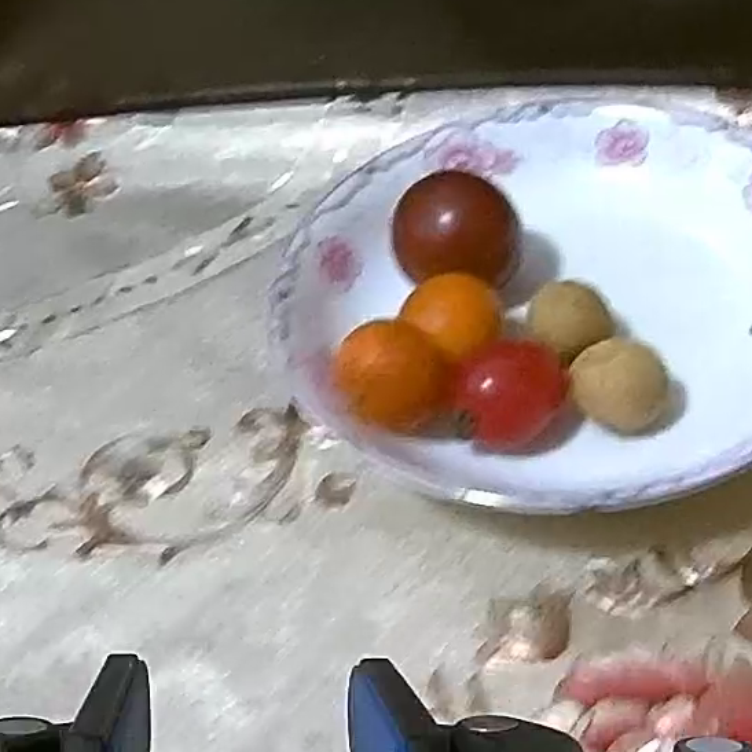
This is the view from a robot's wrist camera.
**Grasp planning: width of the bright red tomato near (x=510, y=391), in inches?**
about 1.3 in

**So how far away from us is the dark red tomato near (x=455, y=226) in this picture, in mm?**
about 291 mm

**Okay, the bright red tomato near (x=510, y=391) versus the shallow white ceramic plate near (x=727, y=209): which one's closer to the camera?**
the bright red tomato

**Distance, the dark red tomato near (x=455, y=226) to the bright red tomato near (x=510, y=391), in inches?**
about 2.4 in

